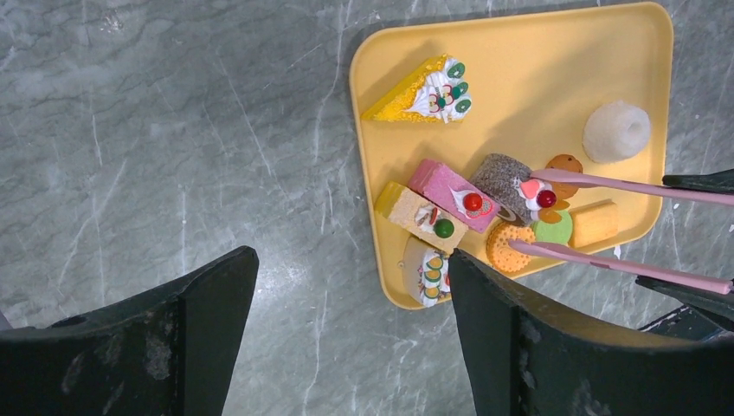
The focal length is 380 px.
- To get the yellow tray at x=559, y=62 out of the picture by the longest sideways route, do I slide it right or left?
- left
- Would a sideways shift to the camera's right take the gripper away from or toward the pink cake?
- toward
